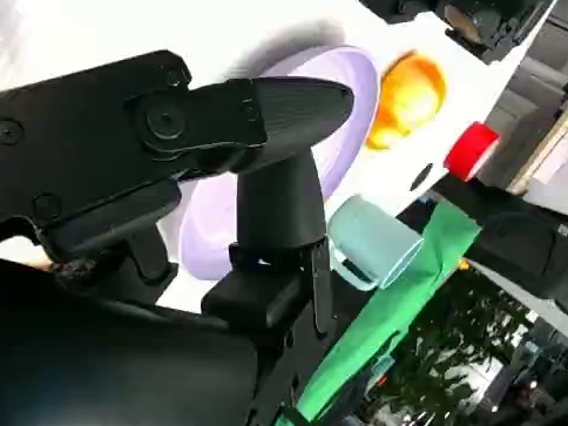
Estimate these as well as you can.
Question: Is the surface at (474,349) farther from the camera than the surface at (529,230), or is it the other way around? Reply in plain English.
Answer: Looks like the surface at (474,349).

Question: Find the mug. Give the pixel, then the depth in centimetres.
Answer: (372,247), 53.3 cm

